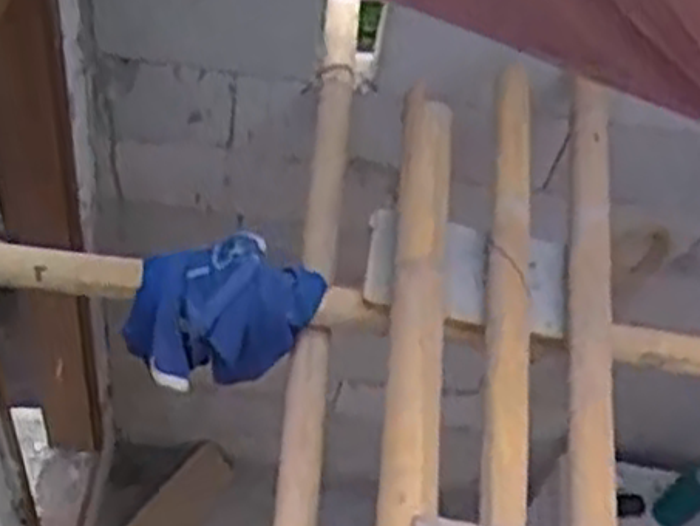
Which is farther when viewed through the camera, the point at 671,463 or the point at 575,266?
the point at 671,463

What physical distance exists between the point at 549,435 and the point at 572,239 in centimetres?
31.8

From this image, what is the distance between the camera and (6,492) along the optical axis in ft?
5.771

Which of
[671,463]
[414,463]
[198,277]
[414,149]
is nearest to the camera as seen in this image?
[414,463]

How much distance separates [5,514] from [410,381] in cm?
78.0

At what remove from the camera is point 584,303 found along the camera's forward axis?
1.611 m

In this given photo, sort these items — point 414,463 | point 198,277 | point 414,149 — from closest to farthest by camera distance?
point 414,463 < point 198,277 < point 414,149

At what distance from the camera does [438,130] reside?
69.11 inches

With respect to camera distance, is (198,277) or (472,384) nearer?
(198,277)

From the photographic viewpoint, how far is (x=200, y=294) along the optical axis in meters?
1.534

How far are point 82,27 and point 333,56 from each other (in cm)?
43.2

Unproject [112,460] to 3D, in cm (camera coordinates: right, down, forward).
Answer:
(-57.6, 47.8, 262.6)

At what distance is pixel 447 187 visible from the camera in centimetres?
178.2

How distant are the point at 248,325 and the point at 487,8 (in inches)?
47.26

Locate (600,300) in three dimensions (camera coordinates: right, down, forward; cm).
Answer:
(35.0, 5.5, 161.8)

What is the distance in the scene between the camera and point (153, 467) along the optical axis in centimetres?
271.6

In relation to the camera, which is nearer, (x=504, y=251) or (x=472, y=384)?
(x=504, y=251)

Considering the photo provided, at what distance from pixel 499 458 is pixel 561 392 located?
15.6cm

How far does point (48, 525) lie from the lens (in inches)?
95.58

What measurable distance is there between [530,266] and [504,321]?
10.9 centimetres

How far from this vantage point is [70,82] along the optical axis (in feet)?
6.393

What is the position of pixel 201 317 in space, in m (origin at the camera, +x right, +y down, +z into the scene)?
(-0.209, 0.078, 1.549)

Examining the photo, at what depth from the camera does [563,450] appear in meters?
1.520
